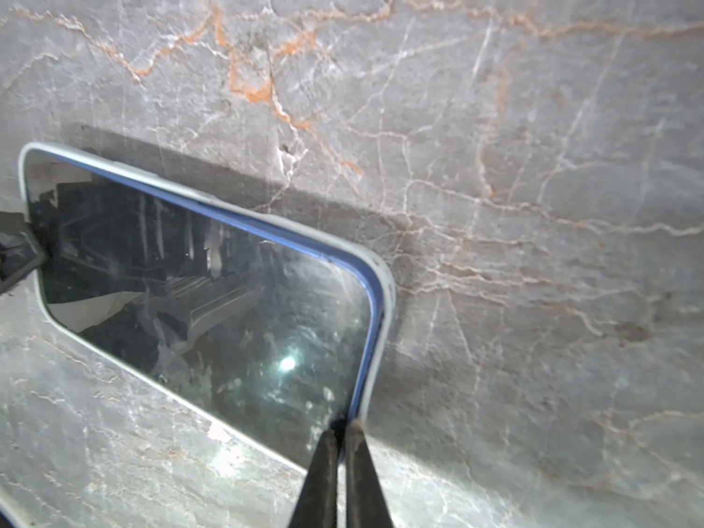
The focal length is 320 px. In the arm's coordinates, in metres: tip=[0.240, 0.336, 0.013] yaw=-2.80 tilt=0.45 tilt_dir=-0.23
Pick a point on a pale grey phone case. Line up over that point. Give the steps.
Pale grey phone case: pixel (387, 290)
Where the gripper would land: (352, 419)
Error right in the image ≈ 0.012 m
Error up in the image ≈ 0.045 m
Image right, in the arm's axes = (cos(yaw), sin(yaw)) = (cos(-2.80), sin(-2.80)) = (-0.942, -0.335)
Image up, in the arm's axes = (-sin(yaw), cos(yaw)) = (0.335, -0.942)
Move = error right · image right + error up · image up = 0.012 · (-0.942, -0.335) + 0.045 · (0.335, -0.942) = (0.004, -0.046) m
New position = tip + move = (0.240, 0.336) + (0.004, -0.046) = (0.244, 0.290) m
Distance to move = √(0.004² + (-0.046)²) = 0.046 m
Lined up before the move (within 0.02 m)? 0.046 ≥ 0.02, so no
